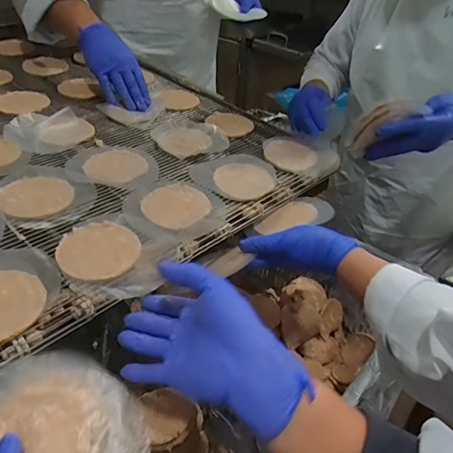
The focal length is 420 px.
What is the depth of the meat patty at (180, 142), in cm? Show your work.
Edge pixels: (159, 147), (208, 134)
Actual size ≈ 7.9 cm
Apparent size = √((208 − 159)² + (147 − 134)²) = 51 px
Depth = focal length × actual size / apparent size = 420 × 7.9 / 51 = 65.1 cm
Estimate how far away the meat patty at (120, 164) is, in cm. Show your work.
Edge pixels: (85, 174), (146, 159)
Actual size ≈ 8.9 cm
Apparent size = √((146 − 85)² + (174 − 159)²) = 63 px
Depth = focal length × actual size / apparent size = 420 × 8.9 / 63 = 59.3 cm
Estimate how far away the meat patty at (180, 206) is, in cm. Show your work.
Edge pixels: (140, 205), (212, 206)
Actual size ≈ 9.1 cm
Apparent size = √((212 − 140)² + (206 − 205)²) = 72 px
Depth = focal length × actual size / apparent size = 420 × 9.1 / 72 = 53.1 cm
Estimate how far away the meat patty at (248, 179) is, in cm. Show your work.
Edge pixels: (214, 181), (275, 182)
Actual size ≈ 8.6 cm
Apparent size = √((275 − 214)² + (182 − 181)²) = 61 px
Depth = focal length × actual size / apparent size = 420 × 8.6 / 61 = 59.2 cm
